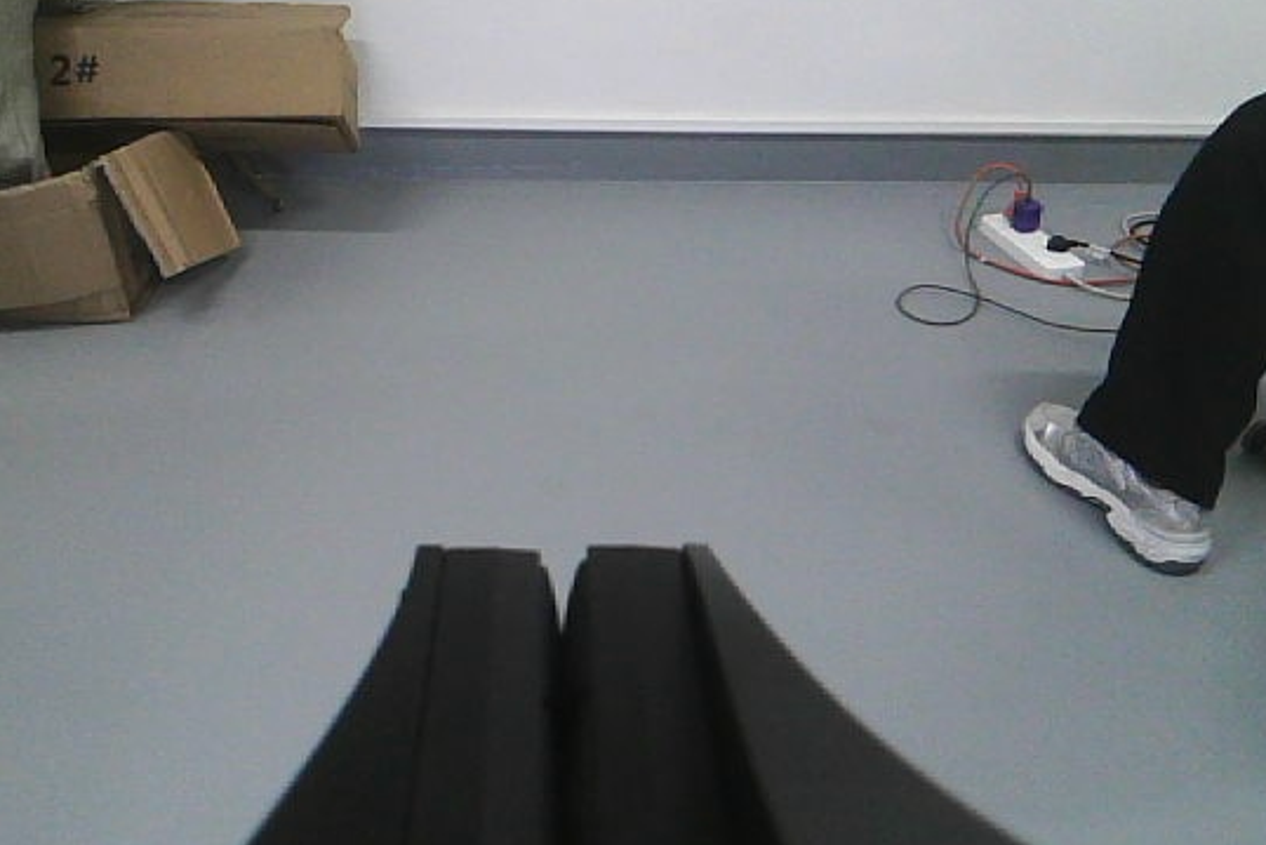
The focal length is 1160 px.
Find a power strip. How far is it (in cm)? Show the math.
Pixel: (1029, 253)
Endpoints: (978, 222), (1082, 274)
Size in the image = √((1082 - 978)² + (274 - 222)²) = 116 px
Real size ≈ 20.9 cm
Depth = focal length · real size / size in the image = 1160 · 20.9 / 116 = 209.0 cm
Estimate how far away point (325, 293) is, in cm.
199.2
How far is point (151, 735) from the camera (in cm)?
120.6
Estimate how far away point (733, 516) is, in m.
1.520
